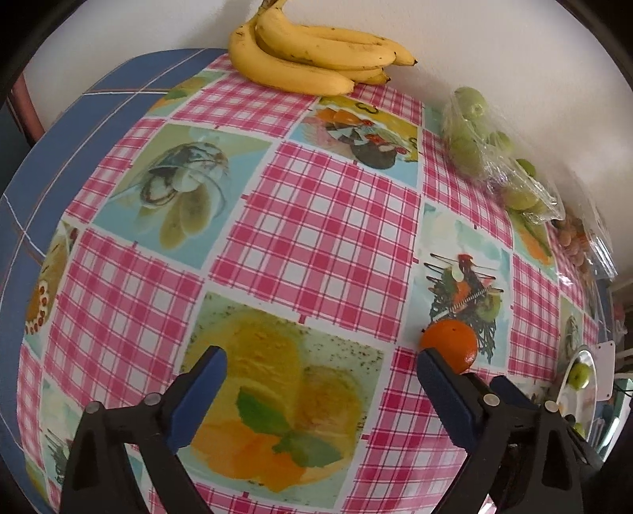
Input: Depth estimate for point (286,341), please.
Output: Its depth is about 132 mm.
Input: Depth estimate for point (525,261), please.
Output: Its depth is about 198 mm.
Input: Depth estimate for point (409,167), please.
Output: Its depth is about 193 mm.
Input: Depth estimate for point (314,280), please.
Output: Its depth is about 146 mm.
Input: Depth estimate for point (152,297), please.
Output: Its depth is about 122 mm.
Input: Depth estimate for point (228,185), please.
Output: Its depth is about 154 mm.
